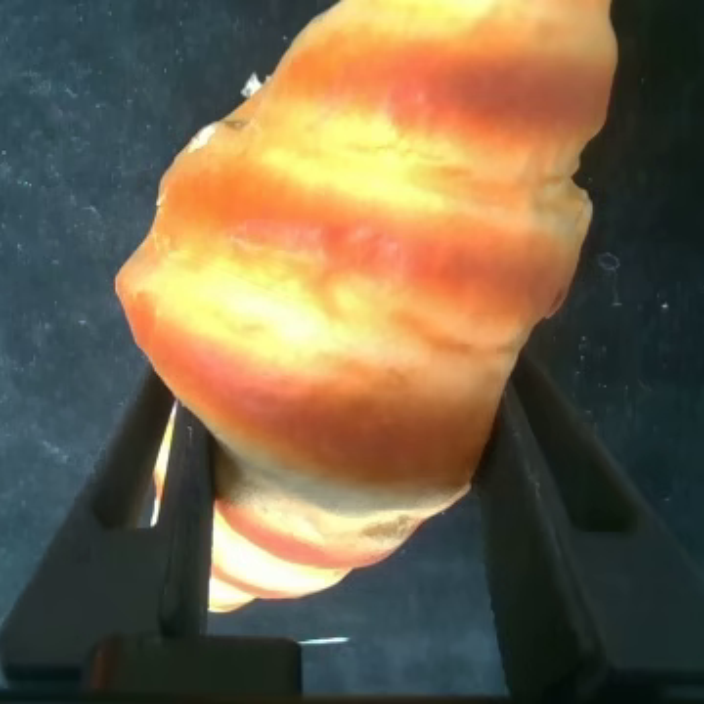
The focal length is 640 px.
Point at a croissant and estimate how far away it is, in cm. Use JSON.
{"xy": [362, 294], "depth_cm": 9.3}
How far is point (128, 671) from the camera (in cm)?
6.8
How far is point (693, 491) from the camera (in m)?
0.156
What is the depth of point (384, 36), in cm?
8.8
